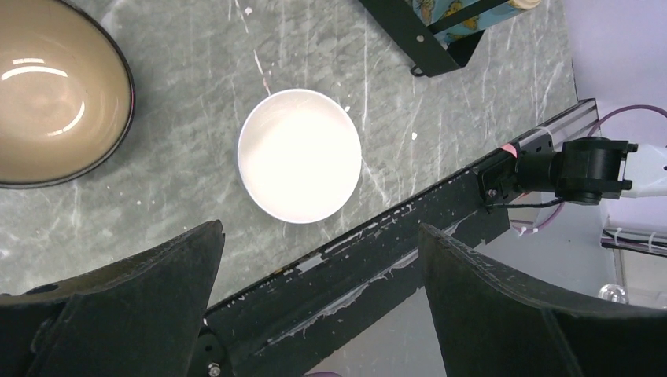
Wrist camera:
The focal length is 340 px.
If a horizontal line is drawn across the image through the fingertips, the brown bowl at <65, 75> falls above it.
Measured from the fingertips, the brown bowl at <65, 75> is 9.6 in away.
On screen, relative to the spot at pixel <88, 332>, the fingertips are higher.
